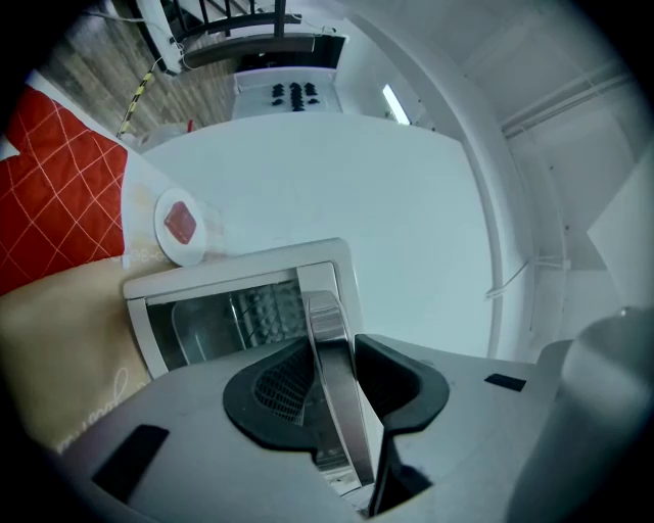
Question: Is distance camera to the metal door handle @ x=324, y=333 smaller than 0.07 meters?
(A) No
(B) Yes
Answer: A

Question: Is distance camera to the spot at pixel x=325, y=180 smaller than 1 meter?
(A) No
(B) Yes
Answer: B

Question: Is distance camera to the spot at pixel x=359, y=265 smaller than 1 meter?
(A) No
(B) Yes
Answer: B

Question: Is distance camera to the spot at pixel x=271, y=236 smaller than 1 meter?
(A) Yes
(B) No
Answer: A

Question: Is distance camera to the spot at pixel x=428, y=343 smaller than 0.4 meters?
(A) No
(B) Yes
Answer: A

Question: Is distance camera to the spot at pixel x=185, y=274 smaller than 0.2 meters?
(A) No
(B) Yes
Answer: B

